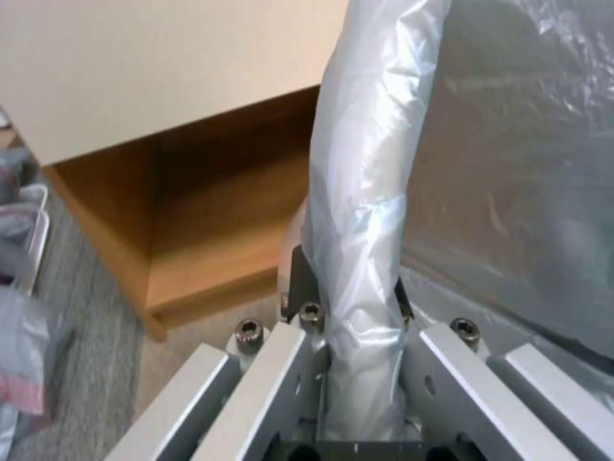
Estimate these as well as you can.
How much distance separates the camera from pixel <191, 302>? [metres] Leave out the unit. 0.491
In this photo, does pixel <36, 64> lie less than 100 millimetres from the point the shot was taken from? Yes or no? no
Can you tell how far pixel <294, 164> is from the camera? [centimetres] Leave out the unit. 59.3
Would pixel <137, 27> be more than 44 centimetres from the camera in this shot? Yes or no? no
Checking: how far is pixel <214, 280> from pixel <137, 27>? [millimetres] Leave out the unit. 290
